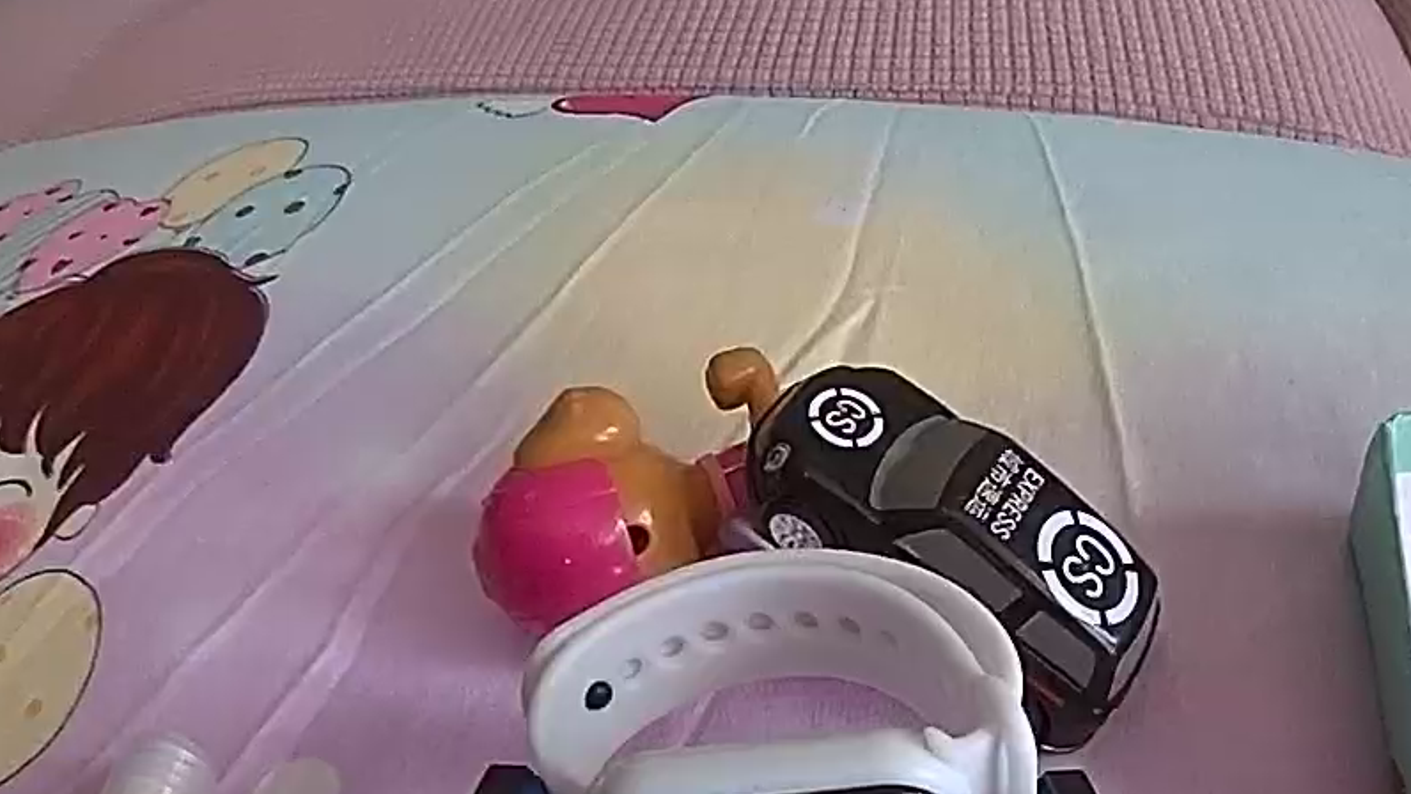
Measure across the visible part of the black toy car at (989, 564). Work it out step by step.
Physical span ~ 7.1 cm
Edge pixels: (767, 402), (1139, 675)
Span in pixels = sqrt((1139 - 767)**2 + (675 - 402)**2) = 461 px
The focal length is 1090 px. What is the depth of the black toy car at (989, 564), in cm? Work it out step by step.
Depth = focal length * physical span / span in pixels = 1090 * 7.1 / 461 = 16.8 cm
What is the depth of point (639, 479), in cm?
17.9
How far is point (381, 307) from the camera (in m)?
0.277
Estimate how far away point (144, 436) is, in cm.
25.4
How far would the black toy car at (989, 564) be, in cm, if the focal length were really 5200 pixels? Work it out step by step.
Depth = focal length * physical span / span in pixels = 5200 * 7.1 / 461 = 80.1 cm
